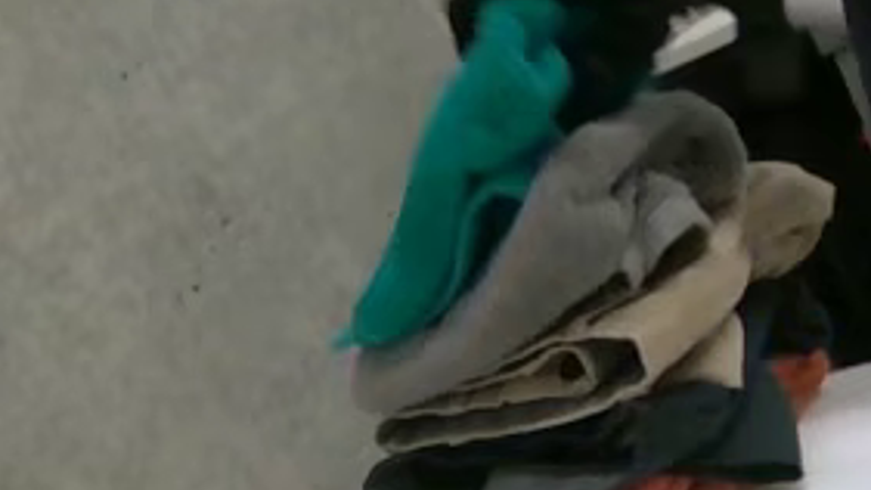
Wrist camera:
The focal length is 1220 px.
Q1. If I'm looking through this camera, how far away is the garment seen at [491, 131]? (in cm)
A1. In this image, the depth of the garment seen at [491, 131] is roughly 55.5 centimetres.

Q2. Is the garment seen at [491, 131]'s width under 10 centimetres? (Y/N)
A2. Y

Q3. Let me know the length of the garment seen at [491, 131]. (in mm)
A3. Physically, the garment seen at [491, 131] is about 196 millimetres in length.

